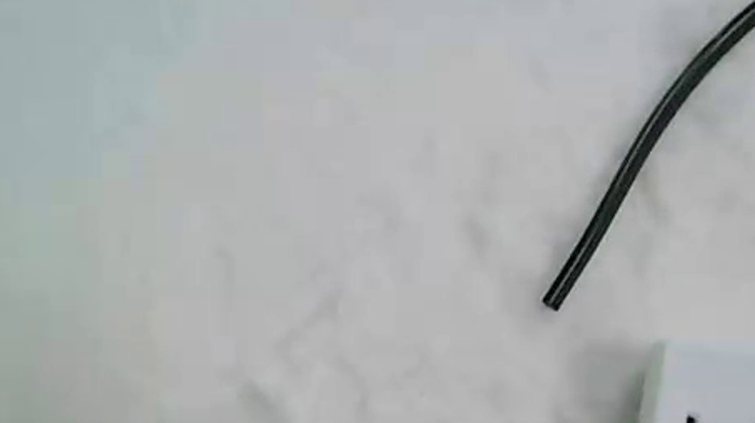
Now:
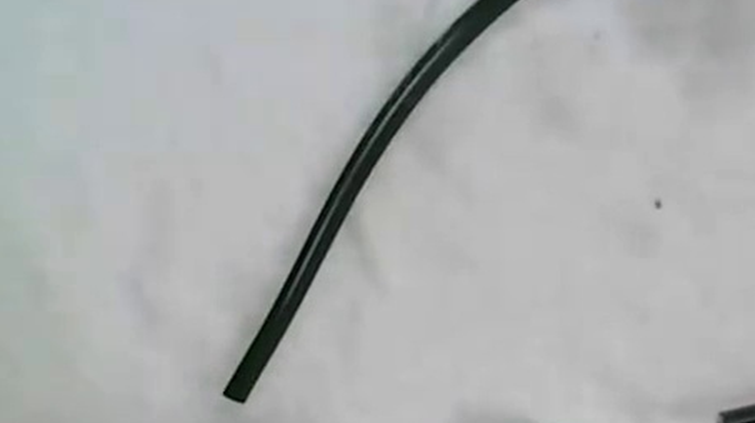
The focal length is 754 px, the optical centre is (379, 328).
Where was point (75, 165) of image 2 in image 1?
[429, 139]
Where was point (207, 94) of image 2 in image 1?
[531, 85]
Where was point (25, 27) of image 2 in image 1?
[398, 44]
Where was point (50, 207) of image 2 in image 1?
[408, 169]
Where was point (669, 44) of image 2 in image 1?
out of view
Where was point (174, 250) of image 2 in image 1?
[501, 199]
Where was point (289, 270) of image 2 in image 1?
[592, 213]
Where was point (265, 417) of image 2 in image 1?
[571, 328]
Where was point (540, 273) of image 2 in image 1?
out of view
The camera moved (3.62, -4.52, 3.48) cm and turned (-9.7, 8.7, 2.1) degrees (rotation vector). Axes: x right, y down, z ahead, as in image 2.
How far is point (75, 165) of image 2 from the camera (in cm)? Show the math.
In image 1: (429, 139)
Lens distortion: small
Corrected for the turn = (429, 139) rotated by (9.7, -8.7, -2.1) degrees = (304, -5)
Shift in x = 304 − 75 = 229 px
Pixels from centre = 304 − 379 = -75 px
Depth = (focal length × move right − pixels from centre × move ahead) ÷ shift = (754 × 3.62 − (-75) × 3.48) ÷ 229 = (2729.48 − (-261)) ÷ 229 = 2990.48 ÷ 229 = 13.1 cm
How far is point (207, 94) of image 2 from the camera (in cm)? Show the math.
In image 1: (531, 85)
Lens distortion: small
Corrected for the turn = (531, 85) rotated by (9.7, -8.7, -2.1) degrees = (409, -63)
Shift in x = 409 − 207 = 202 px
Pixels from centre = 409 − 379 = 30 px
Depth = (focal length × move right − pixels from centre × move ahead) ÷ shift = (754 × 3.62 − 30 × 3.48) ÷ 202 = (2729.48 − 104.4) ÷ 202 = 2625.08 ÷ 202 = 13.0 cm
